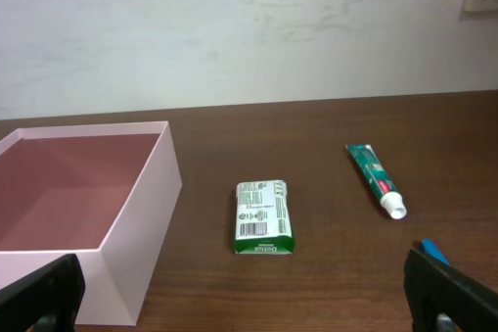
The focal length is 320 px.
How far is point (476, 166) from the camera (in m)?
0.39
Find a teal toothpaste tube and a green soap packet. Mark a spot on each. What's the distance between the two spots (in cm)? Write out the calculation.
Teal toothpaste tube: pixel (362, 154), depth ≈ 41.2 cm
Green soap packet: pixel (264, 237), depth ≈ 29.0 cm
Gap across the image ≈ 15.8 cm
Depth gap = 41.2 - 29.0 = 12.2 cm
Distance = √(gap across the image² + depth gap²) = √(15.8² + 12.2²) = 20.0 cm
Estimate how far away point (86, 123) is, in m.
0.62
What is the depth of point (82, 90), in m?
0.63
